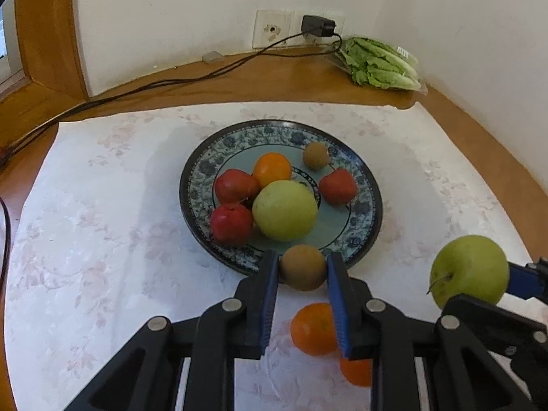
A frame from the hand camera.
point-to-point distance the kiwi near x=302, y=265–the blue patterned plate near x=349, y=229 - 4 inches
the blue patterned plate near x=349, y=229 distance to camera - 8 inches
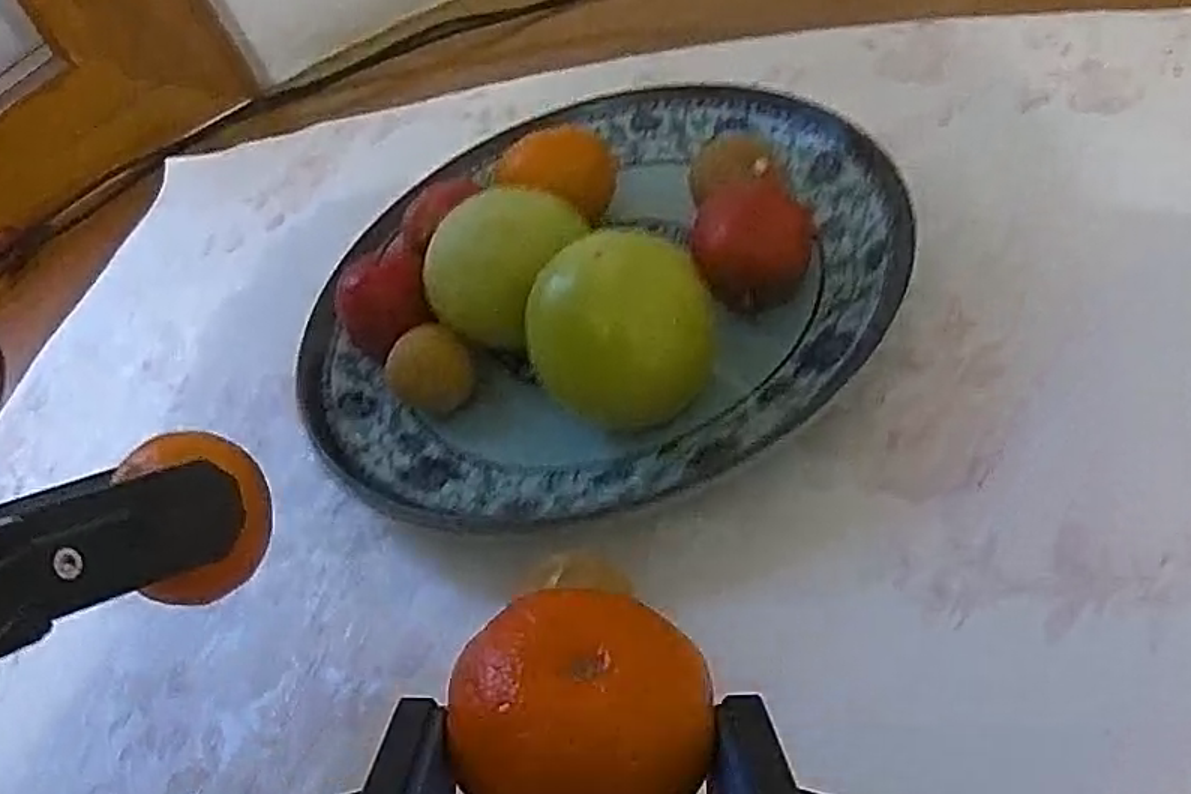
point-to-point distance the blue-patterned plate near x=504, y=463–the green apple near x=621, y=320 - 2 inches
the blue-patterned plate near x=504, y=463 distance to camera - 9 inches
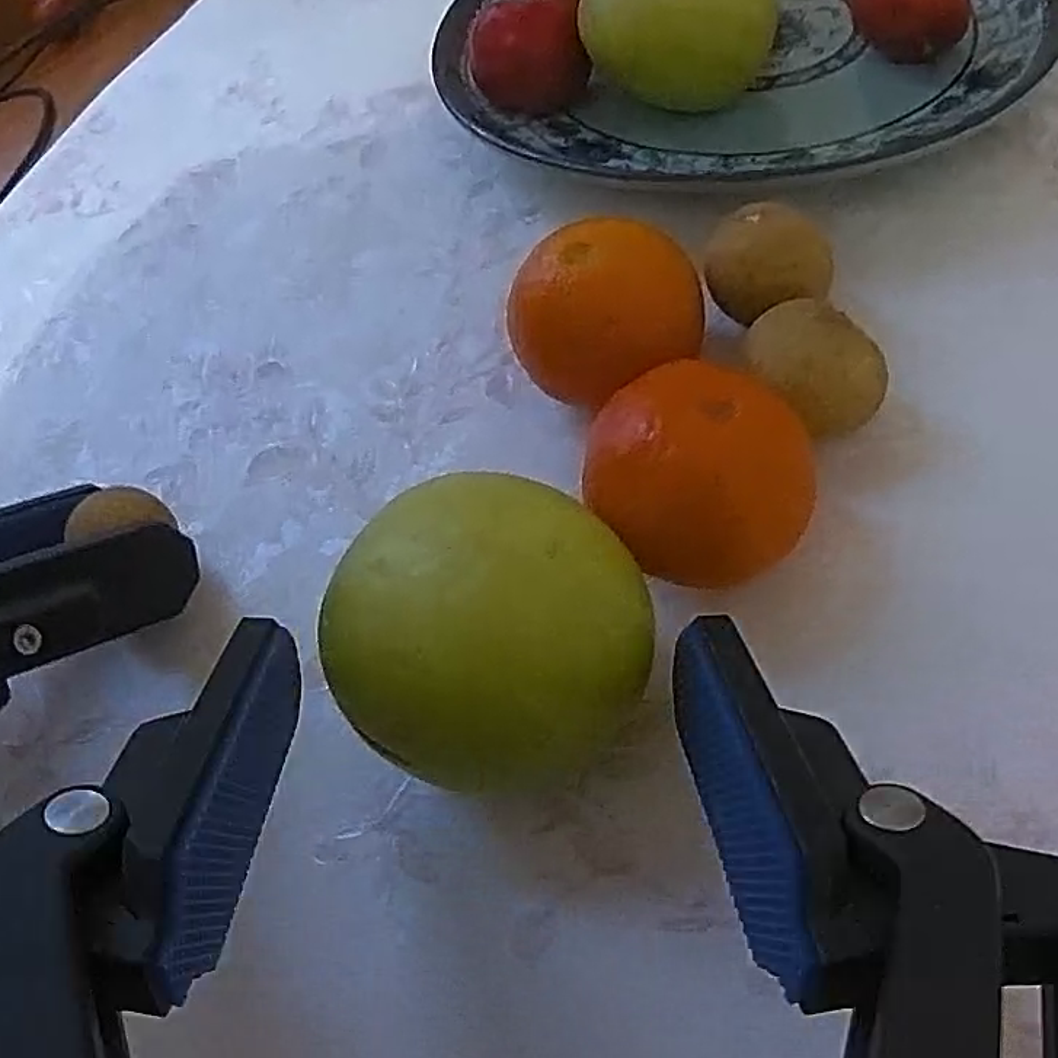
point-to-point distance the green apple near x=485, y=614–the blue patterned plate near x=833, y=109 - 6 inches
the blue patterned plate near x=833, y=109 distance to camera - 8 inches
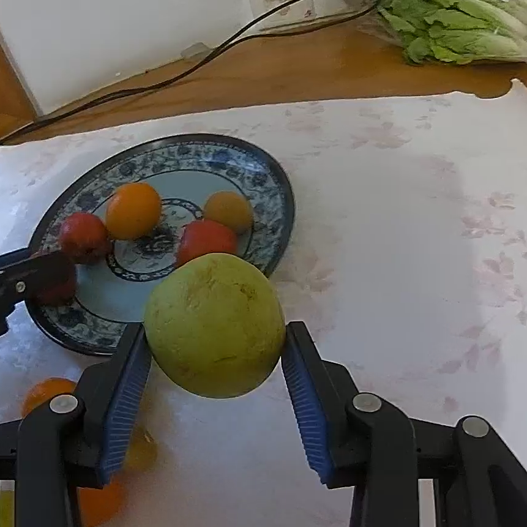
point-to-point distance the blue floral plate near x=188, y=167–the fruit near x=215, y=325 - 7 inches
the blue floral plate near x=188, y=167 distance to camera - 11 inches
